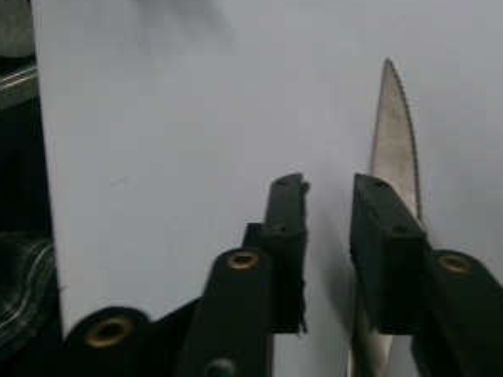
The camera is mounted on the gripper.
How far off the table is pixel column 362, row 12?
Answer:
Pixel column 362, row 12 is 0.0 in above the table.
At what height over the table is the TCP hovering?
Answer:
The fingertips are 0.8 in off the table.
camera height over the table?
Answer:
The camera is 4.9 in above the table.
